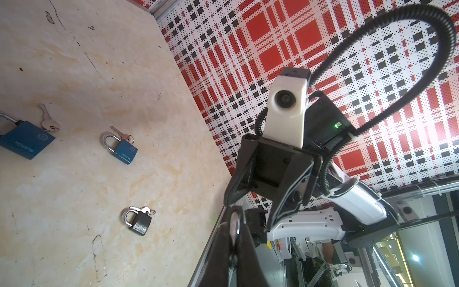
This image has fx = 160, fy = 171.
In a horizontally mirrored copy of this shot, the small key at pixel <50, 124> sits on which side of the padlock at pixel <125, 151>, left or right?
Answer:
Right.
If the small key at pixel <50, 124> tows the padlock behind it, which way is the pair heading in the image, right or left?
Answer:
Left.
